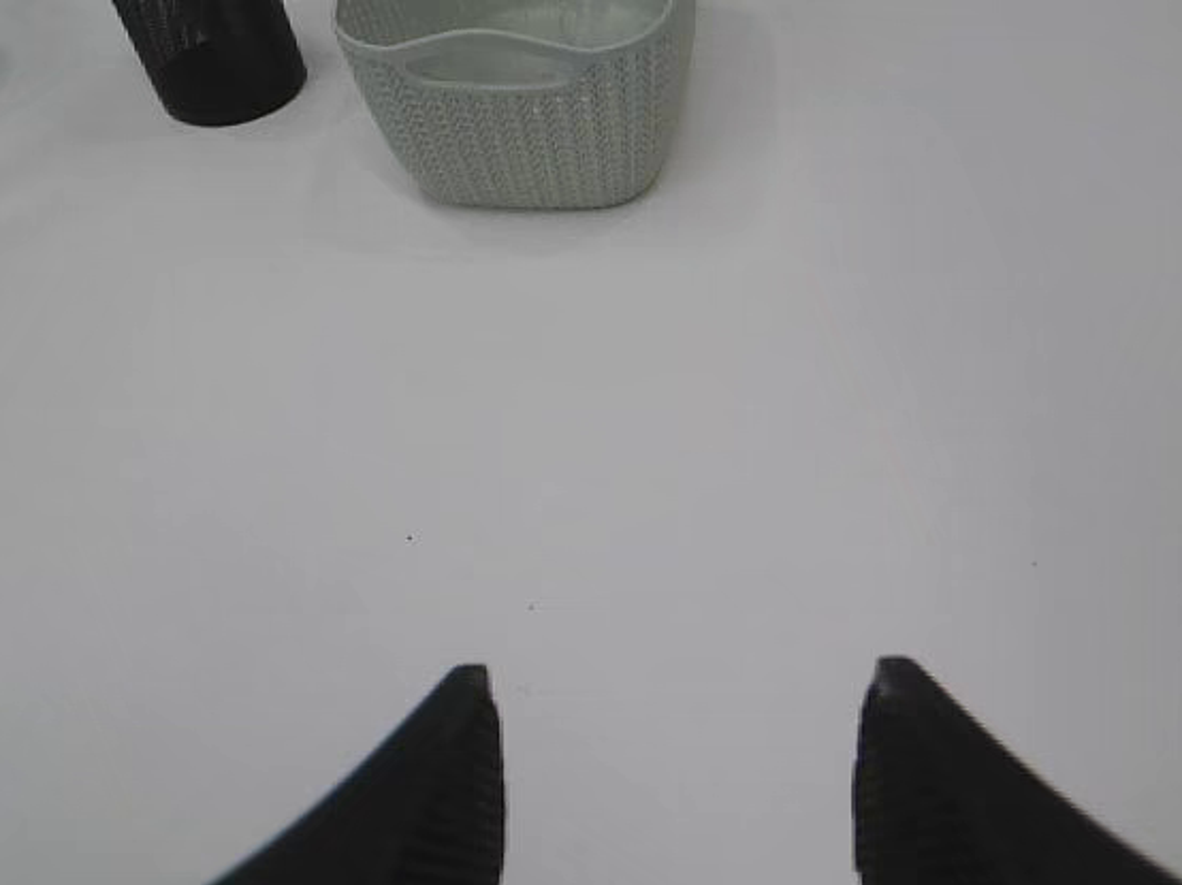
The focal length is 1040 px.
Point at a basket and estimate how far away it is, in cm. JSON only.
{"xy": [523, 105], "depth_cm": 44.9}
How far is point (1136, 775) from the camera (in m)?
0.334
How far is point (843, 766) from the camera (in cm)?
34.0
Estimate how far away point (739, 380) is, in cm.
44.0
